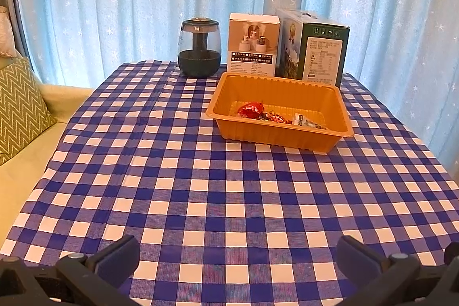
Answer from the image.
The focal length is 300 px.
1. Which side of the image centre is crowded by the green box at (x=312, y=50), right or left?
right
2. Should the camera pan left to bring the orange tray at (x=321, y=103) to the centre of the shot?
no
